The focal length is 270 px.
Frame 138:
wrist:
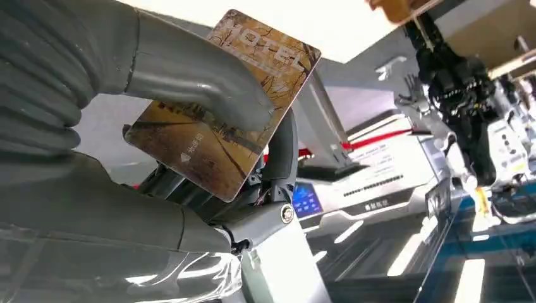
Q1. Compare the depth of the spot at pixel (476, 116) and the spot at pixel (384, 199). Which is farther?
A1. spot at pixel (384, 199)

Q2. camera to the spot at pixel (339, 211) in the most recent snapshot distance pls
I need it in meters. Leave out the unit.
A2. 8.25

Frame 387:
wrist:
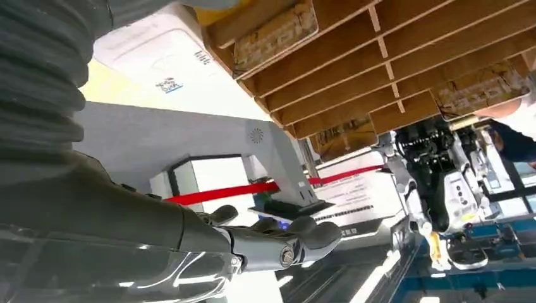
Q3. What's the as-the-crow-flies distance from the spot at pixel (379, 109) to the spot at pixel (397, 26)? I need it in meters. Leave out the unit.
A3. 0.10

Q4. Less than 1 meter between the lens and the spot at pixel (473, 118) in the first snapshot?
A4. nope

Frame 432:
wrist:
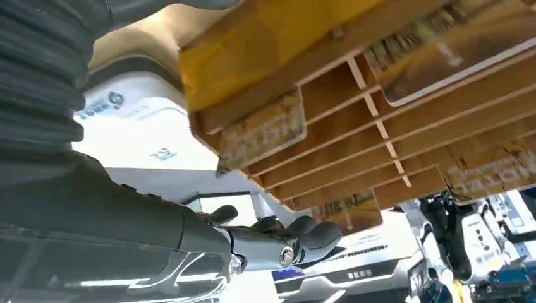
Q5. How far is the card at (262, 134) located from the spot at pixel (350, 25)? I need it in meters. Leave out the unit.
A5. 0.07

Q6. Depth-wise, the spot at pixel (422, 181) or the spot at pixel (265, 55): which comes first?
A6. spot at pixel (265, 55)

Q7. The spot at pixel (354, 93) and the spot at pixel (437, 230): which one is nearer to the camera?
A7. spot at pixel (354, 93)

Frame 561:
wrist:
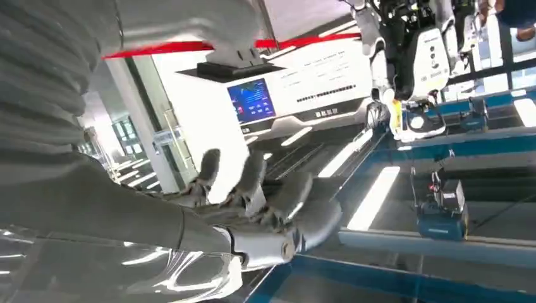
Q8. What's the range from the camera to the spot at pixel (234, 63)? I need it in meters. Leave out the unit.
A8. 1.23

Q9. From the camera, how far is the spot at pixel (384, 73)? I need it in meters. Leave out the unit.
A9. 1.60

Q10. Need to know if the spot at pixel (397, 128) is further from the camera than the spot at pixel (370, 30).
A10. yep

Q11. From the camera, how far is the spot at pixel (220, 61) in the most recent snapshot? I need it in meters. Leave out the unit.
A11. 1.26

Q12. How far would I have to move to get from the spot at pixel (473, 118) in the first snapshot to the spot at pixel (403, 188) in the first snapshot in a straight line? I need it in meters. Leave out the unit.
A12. 6.00

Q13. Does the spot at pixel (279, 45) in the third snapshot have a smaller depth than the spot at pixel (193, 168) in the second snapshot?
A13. yep

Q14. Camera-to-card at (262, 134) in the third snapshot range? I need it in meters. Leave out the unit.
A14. 0.14

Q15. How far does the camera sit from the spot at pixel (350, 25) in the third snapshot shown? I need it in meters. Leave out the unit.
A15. 0.14

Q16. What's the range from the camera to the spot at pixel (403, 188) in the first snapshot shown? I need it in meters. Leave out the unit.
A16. 7.25

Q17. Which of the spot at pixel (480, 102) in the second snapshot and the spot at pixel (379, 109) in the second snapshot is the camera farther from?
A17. spot at pixel (379, 109) in the second snapshot

